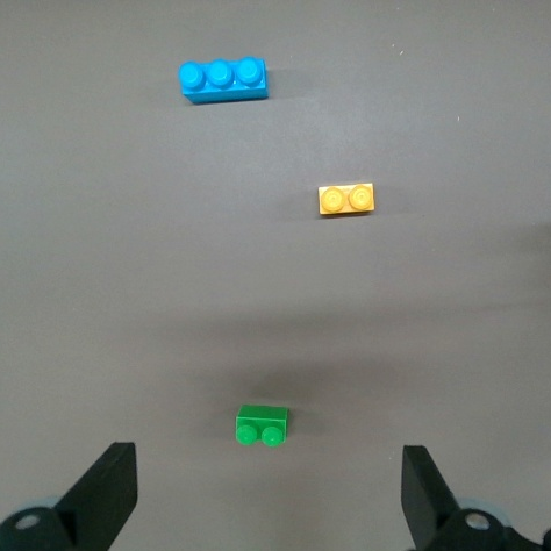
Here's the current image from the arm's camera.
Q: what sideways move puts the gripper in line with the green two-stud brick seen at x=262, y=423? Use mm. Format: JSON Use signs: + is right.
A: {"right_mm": -38}
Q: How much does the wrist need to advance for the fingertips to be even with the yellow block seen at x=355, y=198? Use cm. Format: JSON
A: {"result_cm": 36.3}
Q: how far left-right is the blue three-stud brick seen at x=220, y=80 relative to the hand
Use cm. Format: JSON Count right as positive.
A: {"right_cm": -7.7}
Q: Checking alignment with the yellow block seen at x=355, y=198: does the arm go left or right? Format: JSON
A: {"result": "right"}
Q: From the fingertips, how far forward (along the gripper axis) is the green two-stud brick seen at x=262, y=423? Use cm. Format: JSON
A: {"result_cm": 39.5}
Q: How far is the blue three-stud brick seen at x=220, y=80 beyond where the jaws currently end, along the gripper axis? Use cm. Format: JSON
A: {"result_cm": 34.9}
